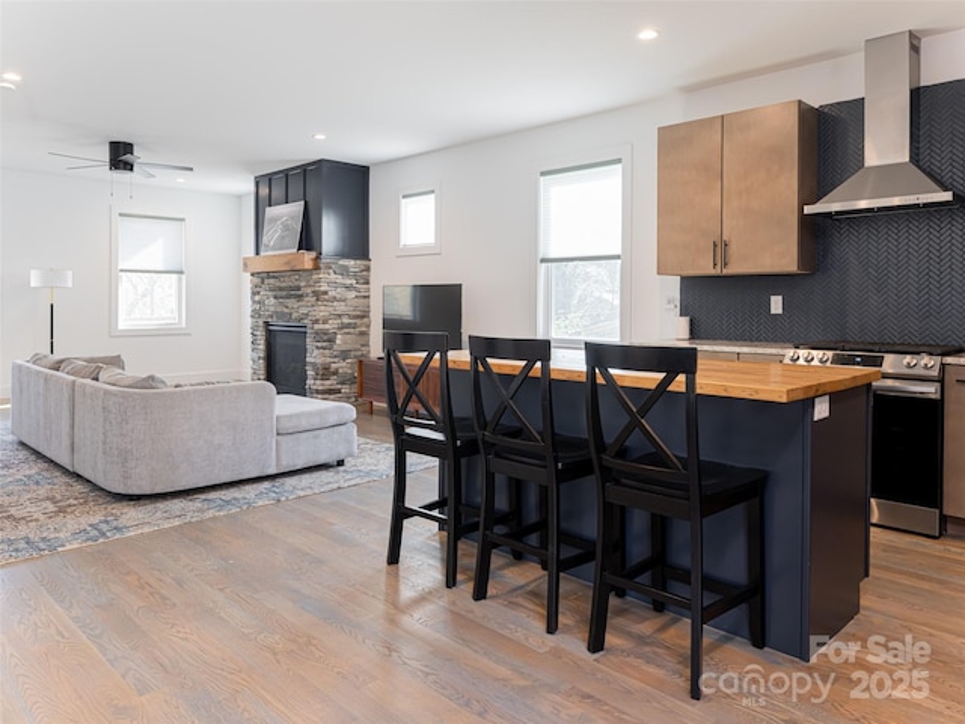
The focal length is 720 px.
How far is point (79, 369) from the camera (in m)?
4.988
